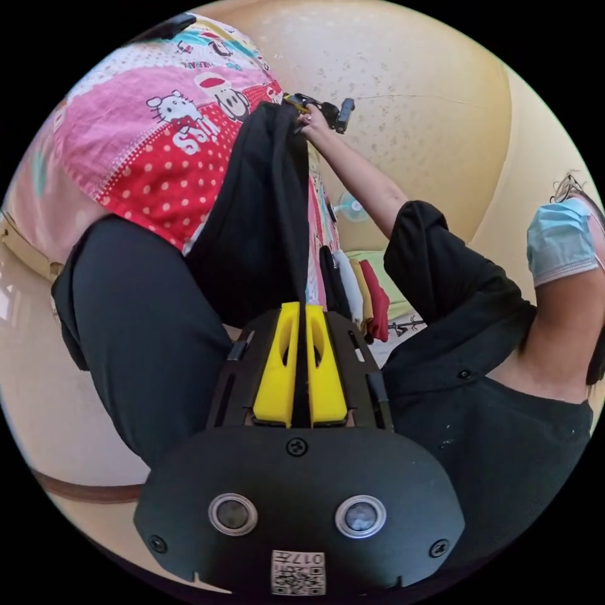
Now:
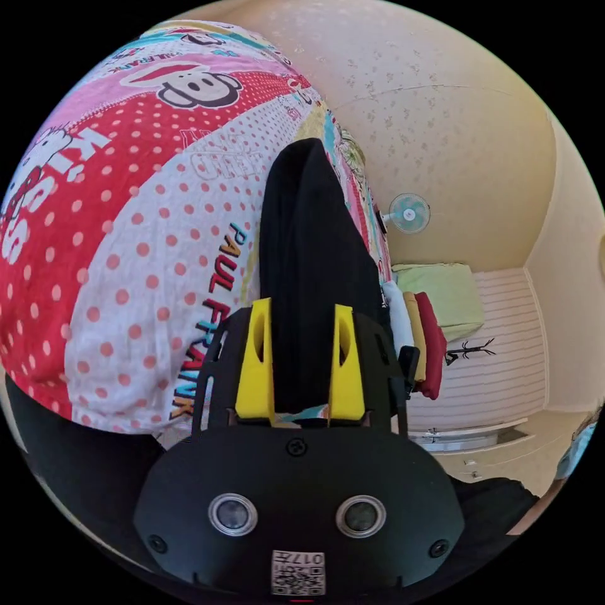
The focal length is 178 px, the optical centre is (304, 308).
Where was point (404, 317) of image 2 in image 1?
[351, 277]
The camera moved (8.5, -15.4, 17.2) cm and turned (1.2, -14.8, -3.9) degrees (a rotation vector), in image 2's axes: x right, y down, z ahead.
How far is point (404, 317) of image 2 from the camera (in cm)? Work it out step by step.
Match in image 1: (351, 277)
Lens distortion: too large to triangulate
Depth ~ 53.5 cm
